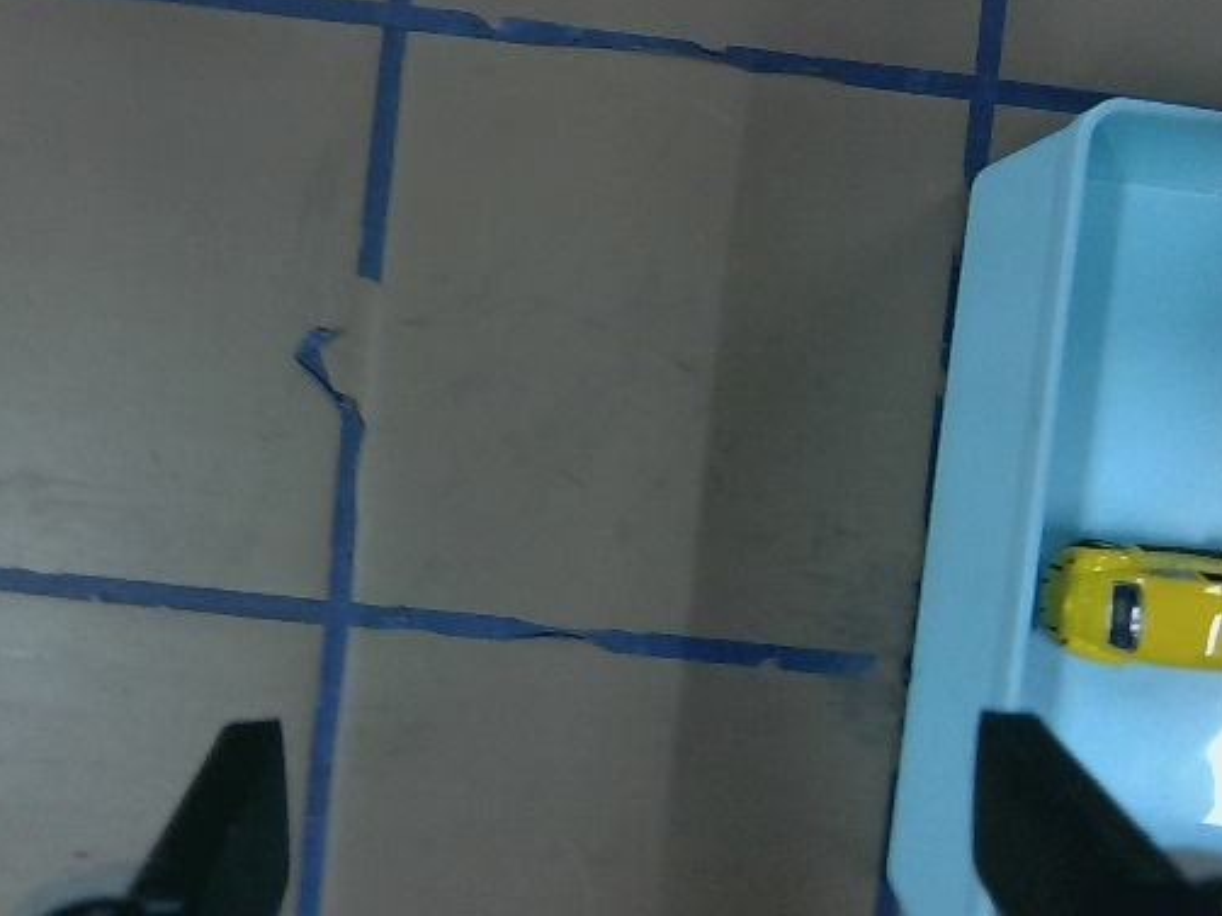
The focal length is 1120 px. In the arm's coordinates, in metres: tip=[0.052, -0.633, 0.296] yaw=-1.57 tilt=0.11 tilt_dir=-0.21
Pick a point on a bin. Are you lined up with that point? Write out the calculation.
Bin: at (948, 555)
Spot straight below the gripper: (556, 488)
Error right in the picture ≈ 0.151 m
Error up in the picture ≈ -0.025 m
Picture right, in the arm's axes = (cos(yaw), sin(yaw)) = (cos(-1.57), sin(-1.57)) = (0.001, -1.000)
Picture up, in the arm's axes = (-sin(yaw), cos(yaw)) = (1.000, 0.001)
Move = error right * picture right + error up * picture up = 0.151 * (0.001, -1.000) + (-0.025) * (1.000, 0.001) = (-0.025, -0.151) m
Target = tip + move = (0.052, -0.633) + (-0.025, -0.151) = (0.027, -0.784) m
Length of the move = sqrt((-0.025)^2 + (-0.151)^2) = 0.153 m
Lined up (within 0.02 m)? 0.153 >= 0.02, so no
